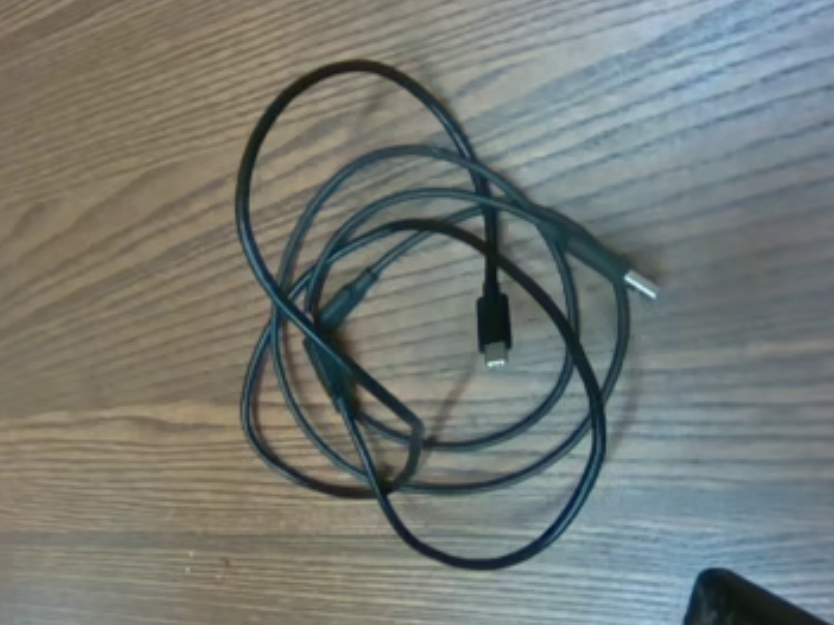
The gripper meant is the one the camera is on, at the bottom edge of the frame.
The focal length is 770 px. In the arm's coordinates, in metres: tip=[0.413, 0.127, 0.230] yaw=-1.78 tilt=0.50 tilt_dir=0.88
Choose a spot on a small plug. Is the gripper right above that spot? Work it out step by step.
Small plug: at (495, 329)
Where the gripper would land: (576, 302)
Offset right in the image ~ -0.027 m
Offset up in the image ~ -0.011 m
Image right, in the arm's axes = (cos(yaw), sin(yaw)) = (cos(-1.78), sin(-1.78)) = (-0.208, -0.978)
Image up, in the arm's axes = (-sin(yaw), cos(yaw)) = (0.978, -0.208)
Move = offset right * image right + offset up * image up = -0.027 * (-0.208, -0.978) + (-0.011) * (0.978, -0.208) = (-0.005, 0.029) m
Goal = tip + move = (0.413, 0.127) + (-0.005, 0.029) = (0.408, 0.156) m
Length of the move = sqrt((-0.005)**2 + 0.029**2) = 0.029 m
Lined up (within 0.02 m)? 0.029 >= 0.02, so no
